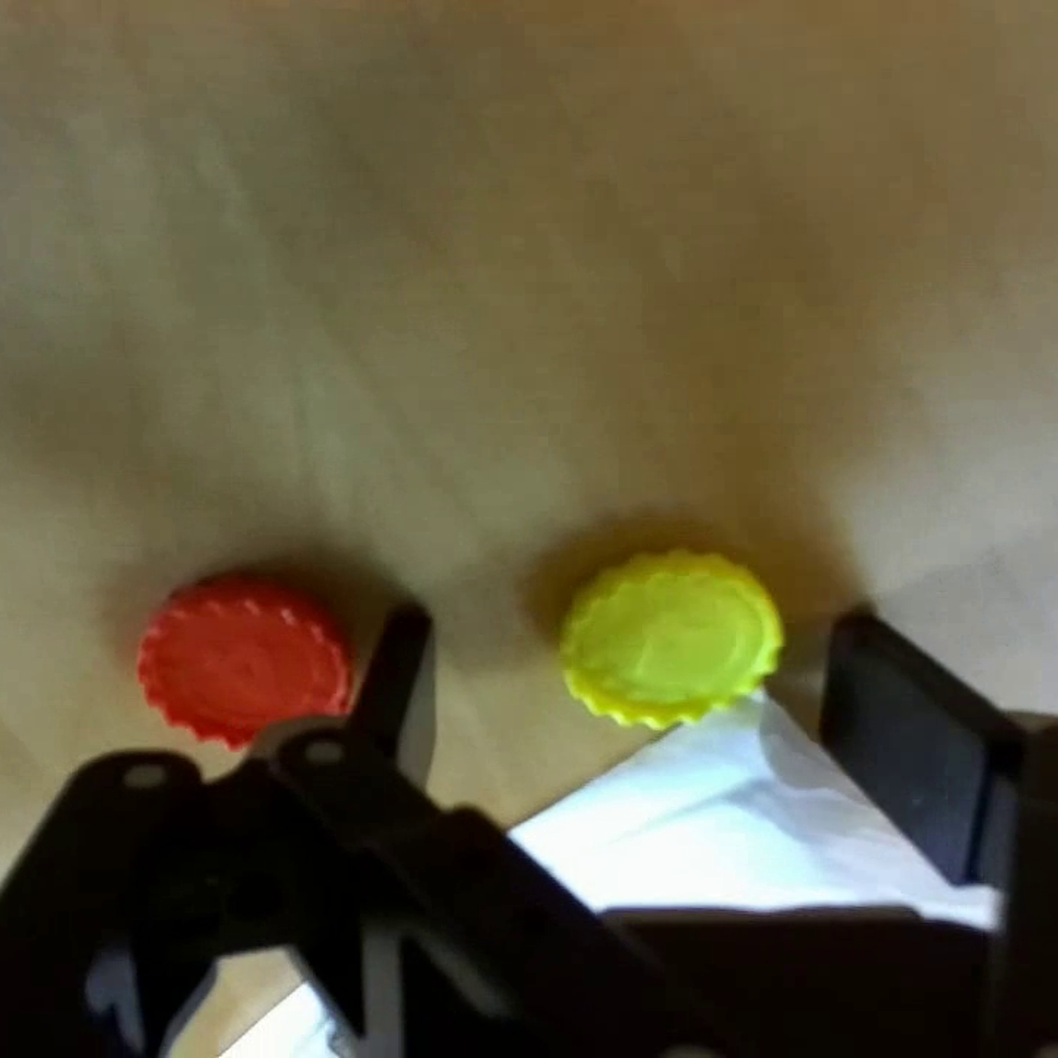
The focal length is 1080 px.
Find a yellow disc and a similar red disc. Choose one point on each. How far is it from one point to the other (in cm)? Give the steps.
Yellow disc: pixel (673, 639), depth ≈ 15.5 cm
Similar red disc: pixel (244, 661), depth ≈ 16.0 cm
Difference across the image ≈ 6.3 cm
Depth difference = 16.0 − 15.5 = 0.5 cm
Straight-line distance = √(difference across the image² + depth difference²) = √(6.3² + 0.5²) = 6.3 cm
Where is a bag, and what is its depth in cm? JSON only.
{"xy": [739, 825], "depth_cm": 17.3}
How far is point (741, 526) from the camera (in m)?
0.150
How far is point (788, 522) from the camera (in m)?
0.149
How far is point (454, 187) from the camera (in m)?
0.119
